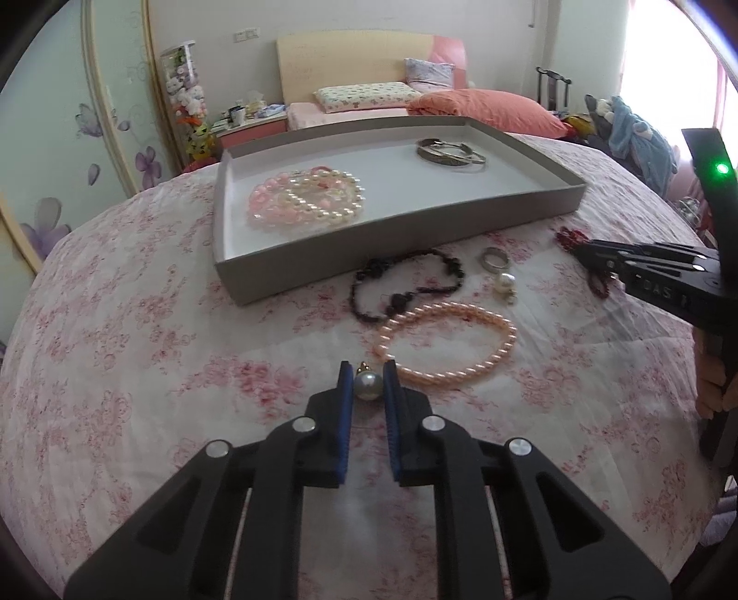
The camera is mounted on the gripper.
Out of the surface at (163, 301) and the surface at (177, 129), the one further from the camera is the surface at (177, 129).
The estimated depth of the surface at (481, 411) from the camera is 11.5 centimeters.
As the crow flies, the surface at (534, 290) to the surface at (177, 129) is 223.1 centimeters.
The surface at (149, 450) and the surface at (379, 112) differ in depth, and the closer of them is the surface at (149, 450).
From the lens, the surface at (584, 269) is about 17.4 centimeters away.
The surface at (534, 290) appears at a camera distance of 16.0 centimeters.
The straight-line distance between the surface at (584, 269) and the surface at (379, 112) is 161.2 centimeters.
